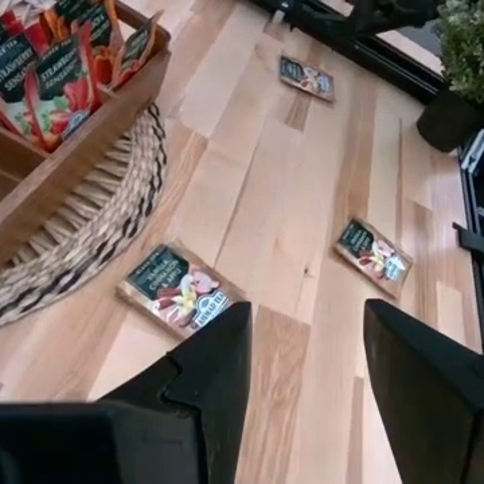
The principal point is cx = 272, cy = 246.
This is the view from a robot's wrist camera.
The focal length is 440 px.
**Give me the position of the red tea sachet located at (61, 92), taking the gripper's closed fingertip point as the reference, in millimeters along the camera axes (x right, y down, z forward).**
(-139, -114, 157)

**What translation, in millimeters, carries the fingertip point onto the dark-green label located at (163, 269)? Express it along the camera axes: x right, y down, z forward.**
(-88, -2, 204)

